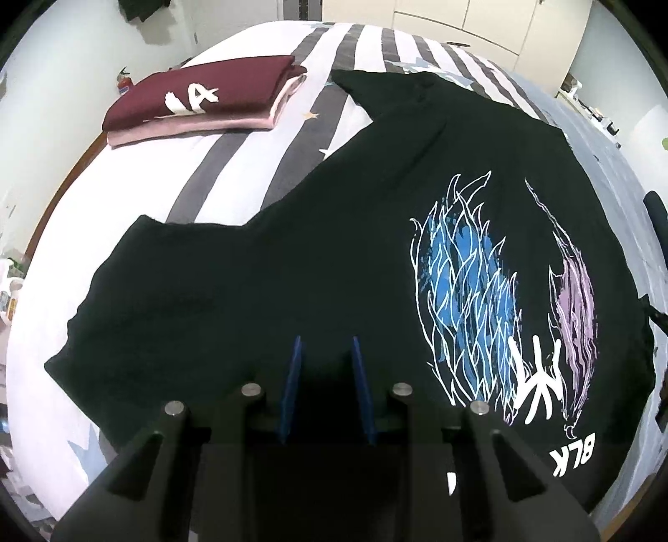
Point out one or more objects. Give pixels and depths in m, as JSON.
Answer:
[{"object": "T-shirt", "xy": [334, 259], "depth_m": 0.186}]

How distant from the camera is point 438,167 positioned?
240mm

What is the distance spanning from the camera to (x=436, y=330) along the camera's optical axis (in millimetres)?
173

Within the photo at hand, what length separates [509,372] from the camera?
0.533ft

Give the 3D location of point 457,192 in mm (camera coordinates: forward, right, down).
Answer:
(227, 127, -82)

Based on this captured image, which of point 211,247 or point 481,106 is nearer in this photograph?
point 211,247

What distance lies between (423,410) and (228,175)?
273 millimetres

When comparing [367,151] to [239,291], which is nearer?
[239,291]

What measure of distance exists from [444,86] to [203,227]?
45.4 cm

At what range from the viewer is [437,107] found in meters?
0.308

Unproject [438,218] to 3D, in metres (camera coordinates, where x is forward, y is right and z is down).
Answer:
(0.210, 0.095, -0.049)

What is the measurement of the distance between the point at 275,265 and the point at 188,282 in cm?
6.9

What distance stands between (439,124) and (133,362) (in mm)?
423

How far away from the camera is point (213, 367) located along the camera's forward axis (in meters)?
0.153

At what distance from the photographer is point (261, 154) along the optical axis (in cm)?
26.6

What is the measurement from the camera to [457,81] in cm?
41.1

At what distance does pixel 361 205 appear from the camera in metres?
0.209

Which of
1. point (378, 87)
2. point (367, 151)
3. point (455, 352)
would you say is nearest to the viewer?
point (455, 352)
